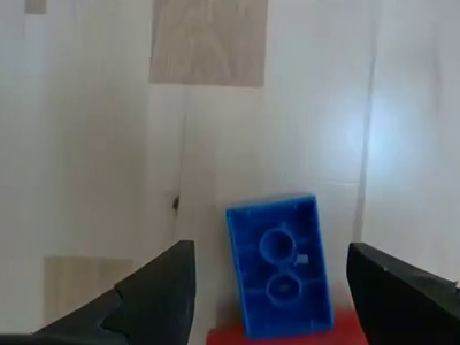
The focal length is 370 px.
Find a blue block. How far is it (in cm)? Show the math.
Location: (274, 227)
Endpoints: (269, 201), (290, 335)
Size in the image = sqrt((290 - 269)^2 + (335 - 201)^2) = 136 px
True size ≈ 4.9 cm
Depth = focal length * true size / size in the image = 370 * 4.9 / 136 = 13.3 cm
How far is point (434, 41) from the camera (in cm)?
14.8
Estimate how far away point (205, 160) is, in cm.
15.6
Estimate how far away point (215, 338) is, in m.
0.145
